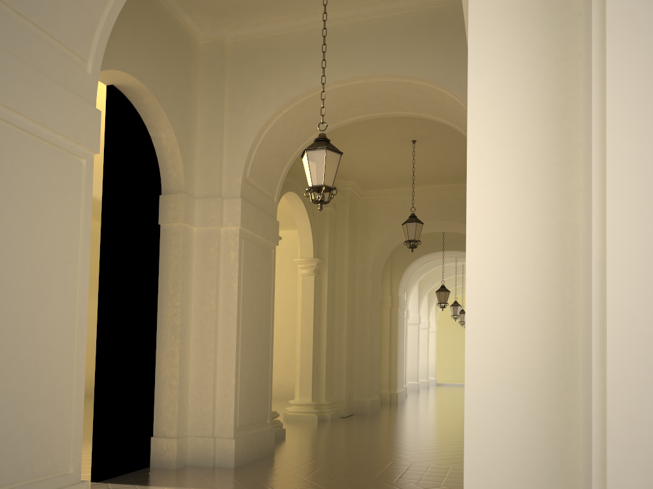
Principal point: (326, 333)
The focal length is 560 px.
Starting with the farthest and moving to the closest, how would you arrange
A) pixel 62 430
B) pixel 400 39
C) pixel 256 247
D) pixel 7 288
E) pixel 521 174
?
pixel 256 247 > pixel 400 39 > pixel 62 430 > pixel 7 288 > pixel 521 174

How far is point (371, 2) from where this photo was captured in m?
7.74

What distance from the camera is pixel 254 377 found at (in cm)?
887

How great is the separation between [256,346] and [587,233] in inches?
269

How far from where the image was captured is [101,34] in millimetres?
5323

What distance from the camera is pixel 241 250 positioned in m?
8.41

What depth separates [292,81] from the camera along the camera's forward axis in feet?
26.9

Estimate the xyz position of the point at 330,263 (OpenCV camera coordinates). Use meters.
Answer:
(0.11, -1.92, 15.25)

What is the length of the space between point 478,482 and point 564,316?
0.93 m

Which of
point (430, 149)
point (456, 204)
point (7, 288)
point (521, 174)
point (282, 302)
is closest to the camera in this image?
point (521, 174)

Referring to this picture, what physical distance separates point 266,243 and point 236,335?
189 centimetres

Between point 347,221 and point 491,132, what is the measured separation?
13001mm

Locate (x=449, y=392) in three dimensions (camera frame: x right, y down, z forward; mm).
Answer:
(6357, 3064, 28918)

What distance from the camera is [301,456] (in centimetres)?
920

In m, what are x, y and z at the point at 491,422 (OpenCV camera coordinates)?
(0.83, 0.45, 2.83)

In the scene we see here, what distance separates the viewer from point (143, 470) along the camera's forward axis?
25.7 ft

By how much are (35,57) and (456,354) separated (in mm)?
39063

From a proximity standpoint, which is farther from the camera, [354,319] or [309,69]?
[354,319]

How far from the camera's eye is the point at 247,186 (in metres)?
8.58

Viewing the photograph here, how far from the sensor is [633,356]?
229cm

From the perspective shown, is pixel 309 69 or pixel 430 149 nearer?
pixel 309 69

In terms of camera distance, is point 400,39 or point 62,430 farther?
point 400,39

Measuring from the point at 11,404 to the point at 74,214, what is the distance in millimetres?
1811
